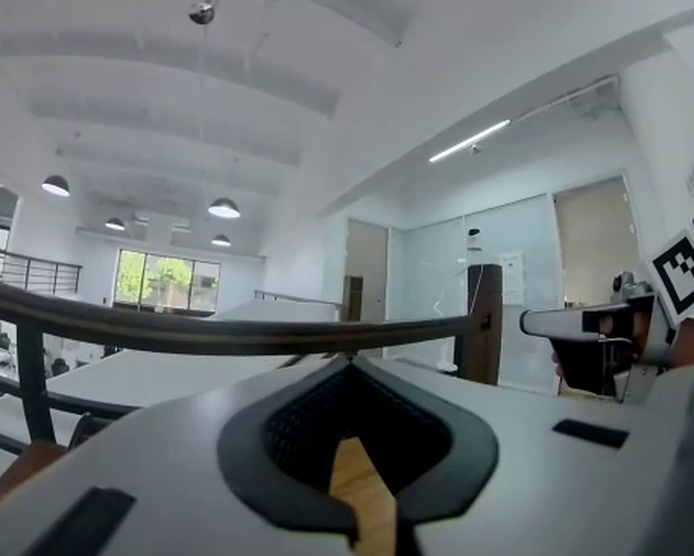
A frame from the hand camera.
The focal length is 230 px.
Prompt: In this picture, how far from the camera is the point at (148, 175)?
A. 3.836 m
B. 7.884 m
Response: A

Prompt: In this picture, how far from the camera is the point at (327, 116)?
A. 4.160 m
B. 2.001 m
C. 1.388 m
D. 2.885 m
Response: D

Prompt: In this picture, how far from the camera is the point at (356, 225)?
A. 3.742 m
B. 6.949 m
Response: A

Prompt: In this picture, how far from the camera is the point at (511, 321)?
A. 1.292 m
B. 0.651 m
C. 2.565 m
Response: C

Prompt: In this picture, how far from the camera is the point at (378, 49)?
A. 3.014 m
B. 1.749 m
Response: B

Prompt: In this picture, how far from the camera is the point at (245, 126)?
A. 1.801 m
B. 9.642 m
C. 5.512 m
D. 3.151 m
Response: D

